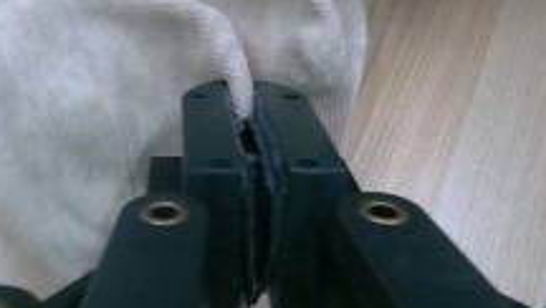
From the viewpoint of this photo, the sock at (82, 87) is 9.4cm away.
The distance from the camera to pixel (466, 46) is 16.4cm.
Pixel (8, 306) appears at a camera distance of 5.5cm.
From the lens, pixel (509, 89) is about 15.9cm away.
